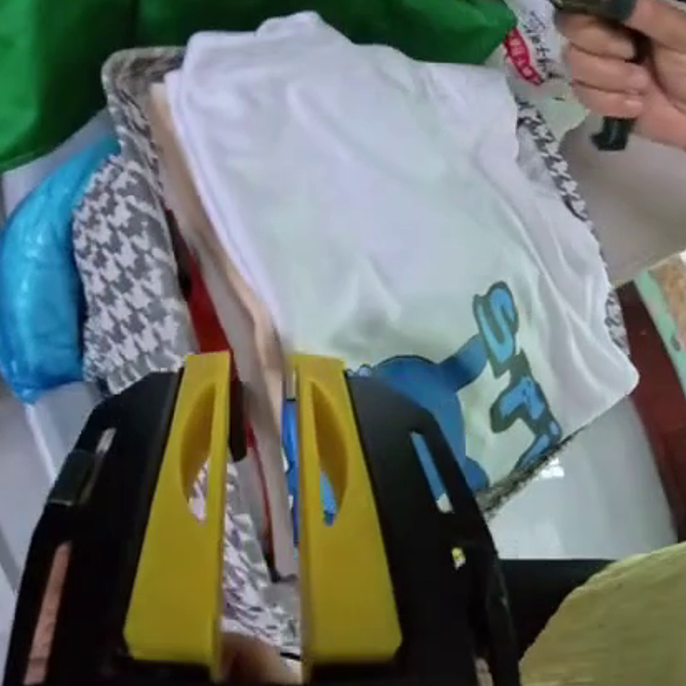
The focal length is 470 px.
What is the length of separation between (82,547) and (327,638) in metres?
0.042

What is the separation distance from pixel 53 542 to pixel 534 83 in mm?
740

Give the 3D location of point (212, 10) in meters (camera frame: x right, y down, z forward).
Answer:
(-0.096, -0.280, 0.326)

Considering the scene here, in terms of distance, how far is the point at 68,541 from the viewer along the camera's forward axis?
0.212ft

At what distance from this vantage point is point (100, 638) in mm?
52

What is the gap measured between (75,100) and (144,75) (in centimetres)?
10.8

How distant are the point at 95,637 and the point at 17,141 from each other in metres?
0.357

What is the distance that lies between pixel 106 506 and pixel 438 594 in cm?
5.8

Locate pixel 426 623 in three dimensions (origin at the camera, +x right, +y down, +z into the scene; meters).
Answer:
(0.014, 0.042, 0.064)

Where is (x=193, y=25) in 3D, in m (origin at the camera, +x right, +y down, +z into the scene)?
(-0.114, -0.269, 0.328)

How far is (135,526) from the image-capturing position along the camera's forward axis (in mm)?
69

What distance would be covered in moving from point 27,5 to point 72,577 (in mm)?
366

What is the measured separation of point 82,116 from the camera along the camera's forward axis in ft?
1.018

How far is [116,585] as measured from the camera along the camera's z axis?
6.0 centimetres

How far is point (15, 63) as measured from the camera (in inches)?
9.75

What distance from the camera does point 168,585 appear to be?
0.204ft

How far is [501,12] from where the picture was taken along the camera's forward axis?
524 mm

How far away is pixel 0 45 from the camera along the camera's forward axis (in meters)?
0.238
